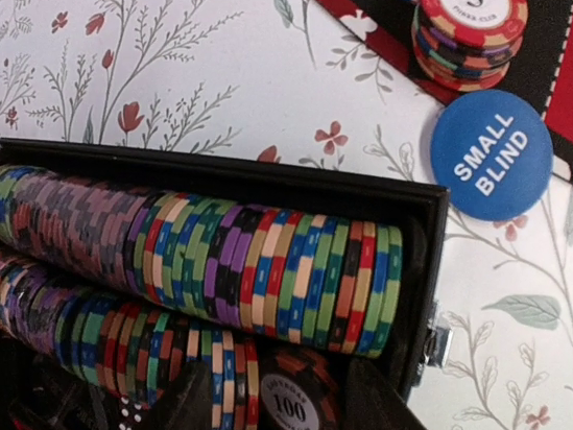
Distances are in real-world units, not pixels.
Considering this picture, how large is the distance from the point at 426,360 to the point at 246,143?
0.337 feet

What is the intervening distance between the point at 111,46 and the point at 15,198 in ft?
0.319

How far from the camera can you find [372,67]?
0.422 ft

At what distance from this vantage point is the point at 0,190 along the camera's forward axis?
12.0cm

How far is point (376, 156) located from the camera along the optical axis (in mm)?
128

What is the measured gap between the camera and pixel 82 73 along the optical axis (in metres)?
0.166

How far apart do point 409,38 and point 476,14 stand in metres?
0.032

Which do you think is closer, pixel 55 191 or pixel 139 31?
pixel 55 191

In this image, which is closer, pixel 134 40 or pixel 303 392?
pixel 303 392

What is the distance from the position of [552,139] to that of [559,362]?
89 millimetres

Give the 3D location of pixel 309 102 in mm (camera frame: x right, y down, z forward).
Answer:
(9, -44, 134)

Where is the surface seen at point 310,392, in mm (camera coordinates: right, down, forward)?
(7, 50, 92)

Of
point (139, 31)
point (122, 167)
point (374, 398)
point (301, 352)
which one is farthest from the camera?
point (139, 31)

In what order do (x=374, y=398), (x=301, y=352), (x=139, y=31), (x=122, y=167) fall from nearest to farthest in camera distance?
(x=374, y=398) < (x=301, y=352) < (x=122, y=167) < (x=139, y=31)

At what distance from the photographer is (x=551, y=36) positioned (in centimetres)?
10.7

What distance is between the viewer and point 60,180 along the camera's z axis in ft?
0.393

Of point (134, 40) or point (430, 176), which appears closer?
point (430, 176)

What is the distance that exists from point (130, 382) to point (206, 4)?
164 mm

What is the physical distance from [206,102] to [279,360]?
0.107m

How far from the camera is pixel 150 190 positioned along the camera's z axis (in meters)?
0.115

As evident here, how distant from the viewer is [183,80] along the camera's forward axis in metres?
0.149

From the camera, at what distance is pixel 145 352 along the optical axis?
10.4cm

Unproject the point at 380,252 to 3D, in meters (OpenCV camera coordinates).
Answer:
(0.024, 0.010, 0.088)
